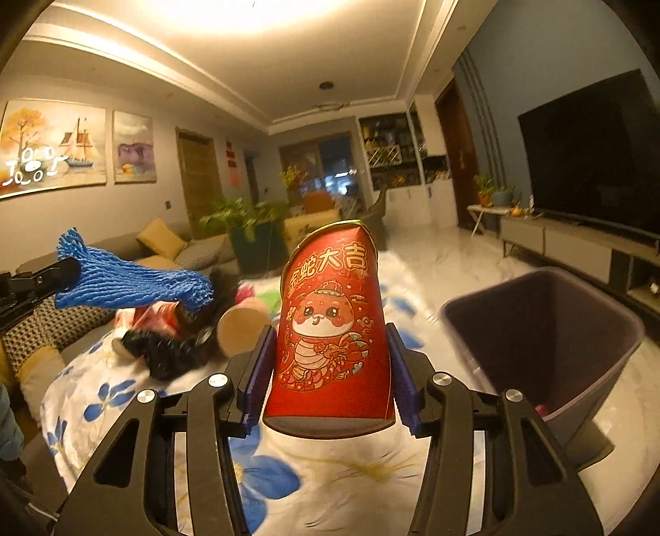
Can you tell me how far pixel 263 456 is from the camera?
149 millimetres

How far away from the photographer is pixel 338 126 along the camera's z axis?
4.59m

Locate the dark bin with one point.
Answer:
[578, 330]

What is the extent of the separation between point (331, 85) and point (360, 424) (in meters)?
4.45

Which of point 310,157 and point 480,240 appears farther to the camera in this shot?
point 310,157

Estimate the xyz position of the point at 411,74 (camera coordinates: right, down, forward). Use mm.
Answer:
(1300, -3087, 2948)

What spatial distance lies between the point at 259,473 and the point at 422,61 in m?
4.03

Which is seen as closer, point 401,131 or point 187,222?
point 187,222

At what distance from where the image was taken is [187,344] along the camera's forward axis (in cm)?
29.0

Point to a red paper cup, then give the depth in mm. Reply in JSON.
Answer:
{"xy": [332, 330], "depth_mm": 101}

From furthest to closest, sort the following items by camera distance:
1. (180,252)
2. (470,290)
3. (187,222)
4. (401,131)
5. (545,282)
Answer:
(401,131), (187,222), (180,252), (470,290), (545,282)

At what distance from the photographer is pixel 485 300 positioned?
12.65 inches

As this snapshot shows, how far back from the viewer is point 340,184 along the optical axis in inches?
194.26

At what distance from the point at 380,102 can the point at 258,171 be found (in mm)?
2954

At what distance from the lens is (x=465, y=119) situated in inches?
106.53

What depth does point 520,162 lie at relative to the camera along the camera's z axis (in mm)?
1785

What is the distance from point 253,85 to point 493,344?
3994 millimetres

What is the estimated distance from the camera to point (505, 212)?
1857 millimetres

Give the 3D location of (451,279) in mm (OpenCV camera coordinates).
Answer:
(970, 64, 1846)
